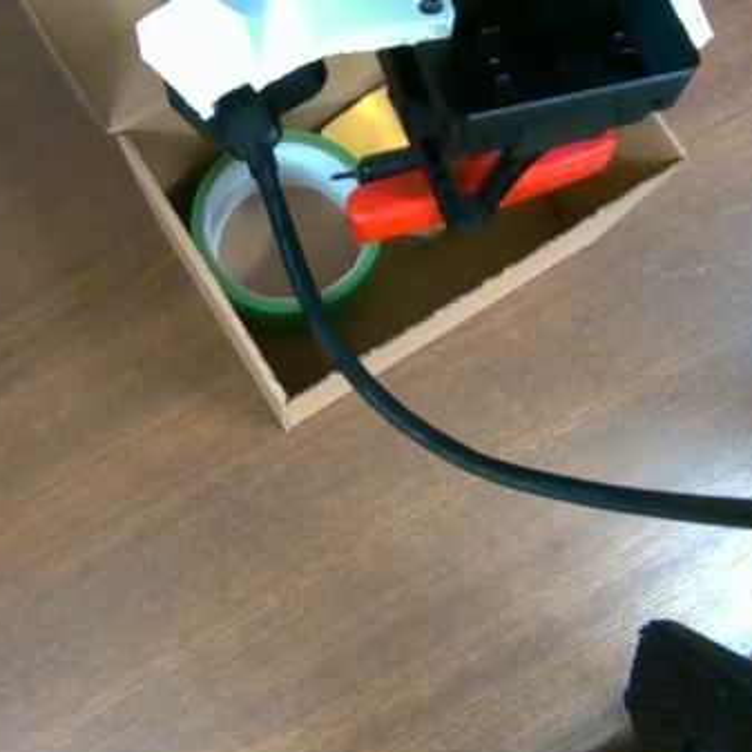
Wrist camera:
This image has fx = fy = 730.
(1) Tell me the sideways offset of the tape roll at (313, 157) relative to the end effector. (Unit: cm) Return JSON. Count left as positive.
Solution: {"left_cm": -1.3}
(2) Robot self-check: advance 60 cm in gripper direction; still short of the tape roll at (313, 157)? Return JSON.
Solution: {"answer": false}
